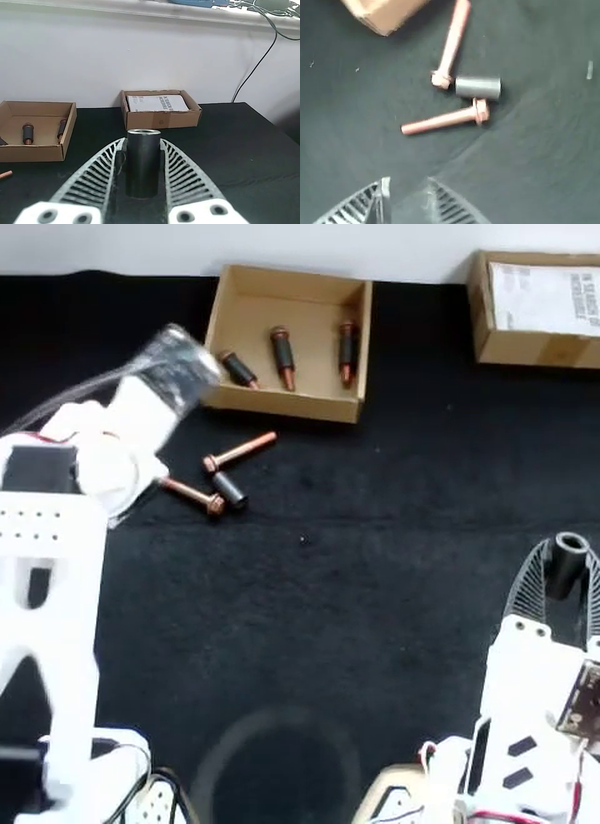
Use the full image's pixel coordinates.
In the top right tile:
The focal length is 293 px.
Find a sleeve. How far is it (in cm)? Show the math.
Position in the image: (476, 88)
Endpoints: (477, 98), (478, 77)
Apparent size = √((478 − 477)² + (98 − 77)²) = 21 px
True size ≈ 1.5 cm
Distance = focal length × true size / apparent size = 293 × 1.5 / 21 = 20.9 cm
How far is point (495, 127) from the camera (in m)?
0.23
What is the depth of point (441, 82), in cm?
21.8
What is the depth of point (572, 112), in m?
0.21
